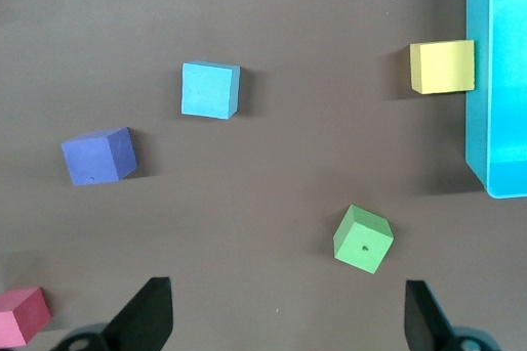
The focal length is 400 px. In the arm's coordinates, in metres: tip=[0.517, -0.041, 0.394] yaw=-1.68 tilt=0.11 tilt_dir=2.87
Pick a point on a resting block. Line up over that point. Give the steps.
Resting block: at (362, 237)
Going straight down, the gripper lands at: (312, 122)
Error right in the picture: about 0.066 m
Error up in the picture: about -0.149 m
Picture right, in the arm's axes = (cos(yaw), sin(yaw)) = (cos(-1.68), sin(-1.68)) = (-0.109, -0.994)
Picture up, in the arm's axes = (-sin(yaw), cos(yaw)) = (0.994, -0.109)
Move = error right * picture right + error up * picture up = 0.066 * (-0.109, -0.994) + (-0.149) * (0.994, -0.109) = (-0.155, -0.049) m
Target = tip + move = (0.517, -0.041) + (-0.155, -0.049) = (0.362, -0.090) m
Length of the move = sqrt((-0.155)^2 + (-0.049)^2) = 0.163 m
Lined up to begin with (within 0.02 m)? 0.163 >= 0.02, so no
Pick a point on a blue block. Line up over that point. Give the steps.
Blue block: at (100, 158)
Going straight down, the gripper lands at: (312, 122)
Error right in the picture: about -0.272 m
Error up in the picture: about -0.033 m
Picture right, in the arm's axes = (cos(yaw), sin(yaw)) = (cos(-1.68), sin(-1.68)) = (-0.109, -0.994)
Picture up, in the arm's axes = (-sin(yaw), cos(yaw)) = (0.994, -0.109)
Move = error right * picture right + error up * picture up = -0.272 * (-0.109, -0.994) + (-0.033) * (0.994, -0.109) = (-0.003, 0.274) m
Target = tip + move = (0.517, -0.041) + (-0.003, 0.274) = (0.514, 0.233) m
Length of the move = sqrt((-0.003)^2 + 0.274^2) = 0.274 m
Lined up to begin with (within 0.02 m)? 0.274 >= 0.02, so no
